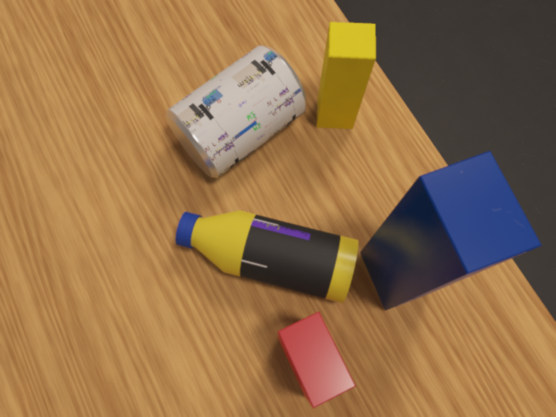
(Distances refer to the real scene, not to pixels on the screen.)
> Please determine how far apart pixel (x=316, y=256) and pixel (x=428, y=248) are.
12 cm
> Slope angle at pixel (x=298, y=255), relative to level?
8°
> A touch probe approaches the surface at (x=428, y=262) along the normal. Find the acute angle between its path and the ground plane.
0°
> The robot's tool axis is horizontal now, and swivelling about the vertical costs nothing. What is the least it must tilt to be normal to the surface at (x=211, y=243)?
52°
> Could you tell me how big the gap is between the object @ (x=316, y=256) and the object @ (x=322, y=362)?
2 cm
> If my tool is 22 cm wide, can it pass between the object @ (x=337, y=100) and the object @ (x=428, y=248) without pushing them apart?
nope
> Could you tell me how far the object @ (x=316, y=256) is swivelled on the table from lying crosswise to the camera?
15°
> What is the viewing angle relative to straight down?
17°
